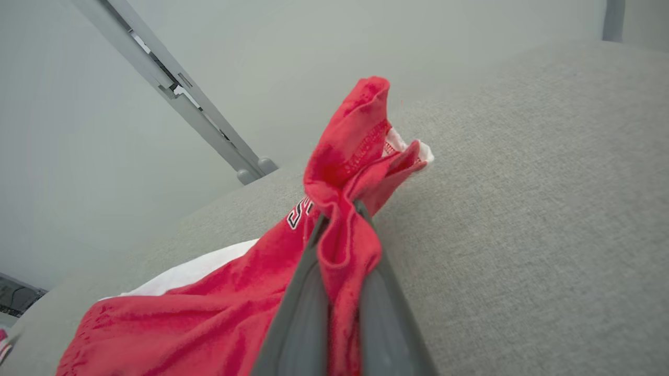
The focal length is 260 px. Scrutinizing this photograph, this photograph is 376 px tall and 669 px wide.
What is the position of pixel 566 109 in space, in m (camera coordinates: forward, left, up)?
(0.194, -0.178, 0.059)

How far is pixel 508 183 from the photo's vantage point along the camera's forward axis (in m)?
0.17

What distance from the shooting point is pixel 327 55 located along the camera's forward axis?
1.773 feet

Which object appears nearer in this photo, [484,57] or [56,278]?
[484,57]

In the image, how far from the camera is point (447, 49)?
55.7 centimetres

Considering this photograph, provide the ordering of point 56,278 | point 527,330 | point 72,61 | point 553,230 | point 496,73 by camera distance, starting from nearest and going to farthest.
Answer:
point 527,330 < point 553,230 < point 496,73 < point 72,61 < point 56,278

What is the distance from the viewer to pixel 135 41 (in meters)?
0.49

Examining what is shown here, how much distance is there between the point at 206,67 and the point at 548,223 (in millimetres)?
610

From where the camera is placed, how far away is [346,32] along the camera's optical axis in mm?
518

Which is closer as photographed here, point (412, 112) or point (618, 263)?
point (618, 263)

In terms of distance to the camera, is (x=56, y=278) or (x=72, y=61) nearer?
(x=72, y=61)

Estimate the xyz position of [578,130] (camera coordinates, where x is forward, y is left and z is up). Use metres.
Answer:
(0.176, -0.170, 0.039)

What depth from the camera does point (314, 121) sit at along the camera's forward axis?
63.1cm

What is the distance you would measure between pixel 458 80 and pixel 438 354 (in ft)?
0.93

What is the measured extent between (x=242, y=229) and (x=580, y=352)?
262mm

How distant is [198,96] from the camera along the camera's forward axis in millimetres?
568

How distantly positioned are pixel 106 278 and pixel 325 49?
540mm

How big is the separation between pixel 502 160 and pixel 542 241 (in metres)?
0.07

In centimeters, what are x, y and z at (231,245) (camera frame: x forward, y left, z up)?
(26.0, 10.3, -6.0)

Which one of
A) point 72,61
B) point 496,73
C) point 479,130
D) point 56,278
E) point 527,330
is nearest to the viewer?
point 527,330

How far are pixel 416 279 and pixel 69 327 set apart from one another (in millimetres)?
417

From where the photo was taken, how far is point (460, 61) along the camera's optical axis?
0.57 metres

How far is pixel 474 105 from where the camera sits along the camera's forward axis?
0.25 m
